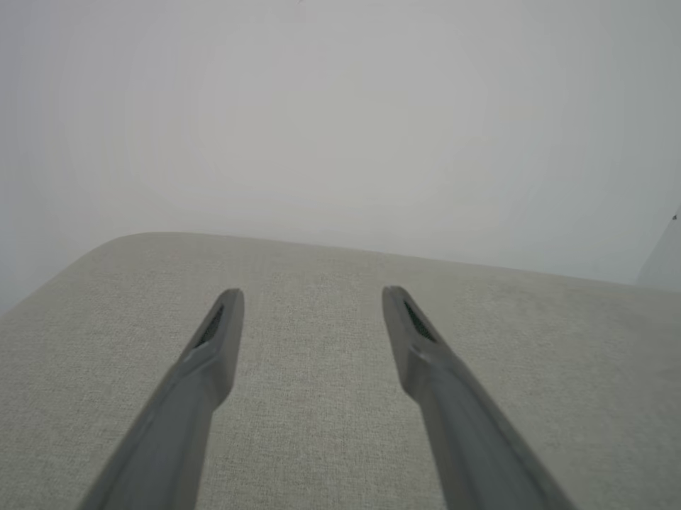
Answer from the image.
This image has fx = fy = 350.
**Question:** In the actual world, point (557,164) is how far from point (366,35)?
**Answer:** About 43.0 cm, straight-line.

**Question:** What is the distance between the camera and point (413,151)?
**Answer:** I'd say 63.3 cm.

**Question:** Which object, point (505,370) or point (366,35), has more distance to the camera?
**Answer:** Point (366,35) is the farther one.

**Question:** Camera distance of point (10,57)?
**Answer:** Roughly 50.2 cm from the viewpoint.

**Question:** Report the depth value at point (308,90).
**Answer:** It's about 57.0 cm away.

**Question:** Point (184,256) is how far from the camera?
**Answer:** It's about 43.9 cm away.

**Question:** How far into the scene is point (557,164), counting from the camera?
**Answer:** Close to 66.8 cm.

